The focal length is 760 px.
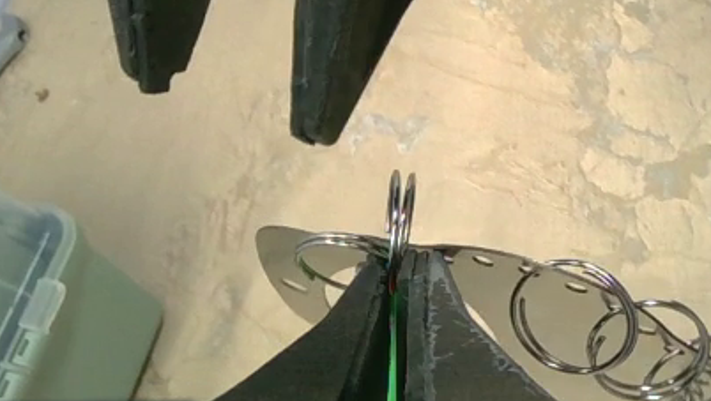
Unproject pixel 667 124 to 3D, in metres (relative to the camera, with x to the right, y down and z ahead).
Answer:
(0.183, -0.044, 0.425)

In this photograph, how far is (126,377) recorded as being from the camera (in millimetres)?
482

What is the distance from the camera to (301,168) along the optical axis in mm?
526

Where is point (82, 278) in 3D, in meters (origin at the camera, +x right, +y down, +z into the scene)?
(-0.144, 0.040, 0.431)

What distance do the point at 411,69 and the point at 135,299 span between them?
232 mm

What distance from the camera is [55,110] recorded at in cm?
67.0

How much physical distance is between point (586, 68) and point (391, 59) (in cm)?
14.2

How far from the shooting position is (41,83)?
697 mm

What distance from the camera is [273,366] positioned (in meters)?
0.094

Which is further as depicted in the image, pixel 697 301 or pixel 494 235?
pixel 494 235

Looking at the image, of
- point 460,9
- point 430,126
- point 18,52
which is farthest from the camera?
point 18,52

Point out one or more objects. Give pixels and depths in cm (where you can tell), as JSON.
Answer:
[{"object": "tan desk", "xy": [607, 46], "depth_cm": 46.8}, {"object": "thin silver wire keyring", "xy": [614, 332]}]

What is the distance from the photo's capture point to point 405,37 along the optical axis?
0.543 m

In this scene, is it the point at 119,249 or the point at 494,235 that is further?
the point at 119,249

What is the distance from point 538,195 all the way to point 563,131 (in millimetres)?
45

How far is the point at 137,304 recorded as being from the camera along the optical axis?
1.600 feet

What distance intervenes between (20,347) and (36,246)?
52mm

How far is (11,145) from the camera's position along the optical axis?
0.672 m
